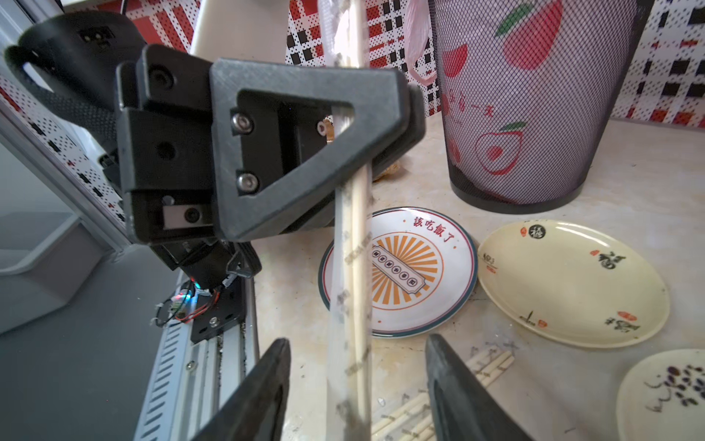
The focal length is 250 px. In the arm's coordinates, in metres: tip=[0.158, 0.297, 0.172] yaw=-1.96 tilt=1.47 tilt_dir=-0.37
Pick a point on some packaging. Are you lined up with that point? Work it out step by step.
Packaging: at (337, 305)
Going straight down, the gripper lands at: (356, 357)
Gap right in the image ≈ -0.001 m
Gap up in the image ≈ 0.004 m
Image right, in the arm's axes = (cos(yaw), sin(yaw)) = (cos(-1.96), sin(-1.96)) = (-0.379, -0.925)
Image up, in the arm's axes = (-sin(yaw), cos(yaw)) = (0.925, -0.379)
Move = gap right × image right + gap up × image up = -0.001 × (-0.379, -0.925) + 0.004 × (0.925, -0.379) = (0.004, -0.001) m
Target = tip + move = (0.158, 0.297) + (0.004, -0.001) = (0.162, 0.296) m
Length of the move = √(0.004² + (-0.001)²) = 0.004 m
Lined up (within 0.02 m)? 0.004 < 0.02, so yes
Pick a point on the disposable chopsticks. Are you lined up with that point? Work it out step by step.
Disposable chopsticks: at (356, 267)
Going straight down, the gripper lands at: (356, 357)
Gap right in the image ≈ 0.008 m
Gap up in the image ≈ 0.009 m
Image right, in the arm's axes = (cos(yaw), sin(yaw)) = (cos(-1.96), sin(-1.96)) = (-0.379, -0.925)
Image up, in the arm's axes = (-sin(yaw), cos(yaw)) = (0.925, -0.379)
Move = gap right × image right + gap up × image up = 0.008 × (-0.379, -0.925) + 0.009 × (0.925, -0.379) = (0.005, -0.011) m
Target = tip + move = (0.158, 0.297) + (0.005, -0.011) = (0.163, 0.286) m
Length of the move = √(0.005² + (-0.011)²) = 0.012 m
Lined up (within 0.02 m)? 0.012 < 0.02, so yes
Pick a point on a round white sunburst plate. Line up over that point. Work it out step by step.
Round white sunburst plate: at (404, 270)
Going straight down, the gripper lands at: (356, 357)
Gap right in the image ≈ 0.029 m
Gap up in the image ≈ 0.184 m
Image right, in the arm's axes = (cos(yaw), sin(yaw)) = (cos(-1.96), sin(-1.96)) = (-0.379, -0.925)
Image up, in the arm's axes = (-sin(yaw), cos(yaw)) = (0.925, -0.379)
Move = gap right × image right + gap up × image up = 0.029 × (-0.379, -0.925) + 0.184 × (0.925, -0.379) = (0.159, -0.097) m
Target = tip + move = (0.158, 0.297) + (0.159, -0.097) = (0.317, 0.200) m
Length of the move = √(0.159² + (-0.097)²) = 0.186 m
Lined up to begin with (within 0.02 m)? 0.186 ≥ 0.02, so no
